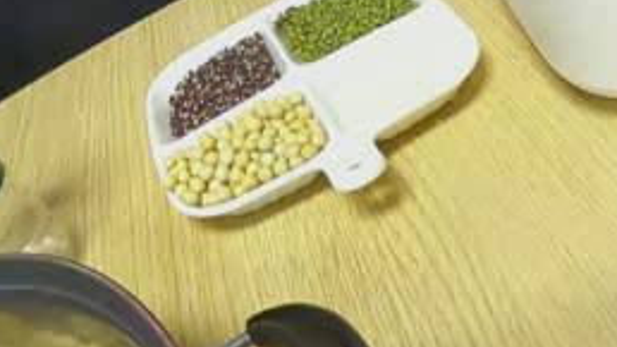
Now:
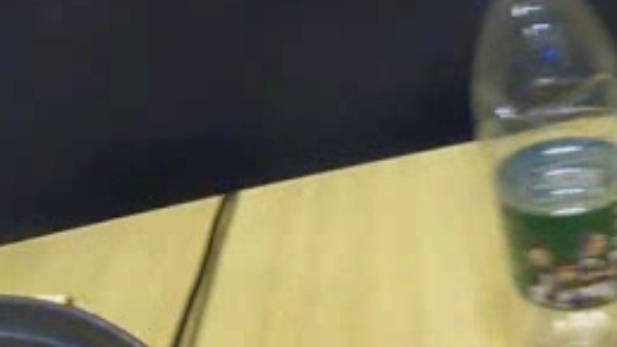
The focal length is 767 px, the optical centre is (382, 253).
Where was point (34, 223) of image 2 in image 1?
out of view
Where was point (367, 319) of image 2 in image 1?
out of view
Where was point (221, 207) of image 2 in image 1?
out of view
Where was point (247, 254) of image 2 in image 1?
out of view
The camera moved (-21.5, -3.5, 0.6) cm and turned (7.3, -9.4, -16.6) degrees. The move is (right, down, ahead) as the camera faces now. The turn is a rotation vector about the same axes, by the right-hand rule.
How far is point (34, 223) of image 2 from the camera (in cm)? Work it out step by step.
Match in image 1: out of view, so can't triangulate
Depth by eye: about 69.1 cm
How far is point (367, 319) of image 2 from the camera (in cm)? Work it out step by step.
Match in image 1: out of view, so can't triangulate
Depth by eye: about 42.6 cm
